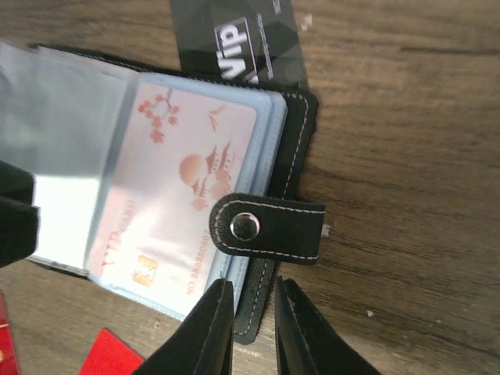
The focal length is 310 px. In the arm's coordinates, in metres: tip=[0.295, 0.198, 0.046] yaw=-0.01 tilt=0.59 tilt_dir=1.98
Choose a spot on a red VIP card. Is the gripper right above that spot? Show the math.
Red VIP card: pixel (110, 357)
Where the gripper would land: (253, 297)
Gap right in the picture ≈ -0.079 m
Gap up in the picture ≈ -0.041 m
Picture right, in the arm's axes = (cos(yaw), sin(yaw)) = (cos(-0.01), sin(-0.01)) = (1.000, -0.010)
Picture up, in the arm's axes = (-sin(yaw), cos(yaw)) = (0.010, 1.000)
Move = gap right × picture right + gap up × picture up = -0.079 × (1.000, -0.010) + (-0.041) × (0.010, 1.000) = (-0.079, -0.040) m
Goal = tip + move = (0.295, 0.198) + (-0.079, -0.040) = (0.216, 0.158) m
Distance to move = √((-0.079)² + (-0.040)²) = 0.089 m
Lined up (within 0.02 m)? 0.089 ≥ 0.02, so no
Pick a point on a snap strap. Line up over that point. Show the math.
Snap strap: pixel (251, 226)
Where the gripper would land: (253, 297)
Gap right in the picture ≈ -0.002 m
Gap up in the picture ≈ 0.022 m
Picture right, in the arm's axes = (cos(yaw), sin(yaw)) = (cos(-0.01), sin(-0.01)) = (1.000, -0.010)
Picture up, in the arm's axes = (-sin(yaw), cos(yaw)) = (0.010, 1.000)
Move = gap right × picture right + gap up × picture up = -0.002 × (1.000, -0.010) + 0.022 × (0.010, 1.000) = (-0.002, 0.022) m
Goal = tip + move = (0.295, 0.198) + (-0.002, 0.022) = (0.293, 0.220) m
Distance to move = √((-0.002)² + 0.022²) = 0.022 m
Lined up already (within 0.02 m)? 0.022 ≥ 0.02, so no
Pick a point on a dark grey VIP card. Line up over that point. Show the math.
Dark grey VIP card: pixel (233, 39)
Where the gripper would land: (253, 297)
Gap right in the picture ≈ -0.016 m
Gap up in the picture ≈ 0.103 m
Picture right, in the arm's axes = (cos(yaw), sin(yaw)) = (cos(-0.01), sin(-0.01)) = (1.000, -0.010)
Picture up, in the arm's axes = (-sin(yaw), cos(yaw)) = (0.010, 1.000)
Move = gap right × picture right + gap up × picture up = -0.016 × (1.000, -0.010) + 0.103 × (0.010, 1.000) = (-0.015, 0.103) m
Goal = tip + move = (0.295, 0.198) + (-0.015, 0.103) = (0.280, 0.301) m
Distance to move = √((-0.015)² + 0.103²) = 0.104 m
Lined up already (within 0.02 m)? 0.104 ≥ 0.02, so no
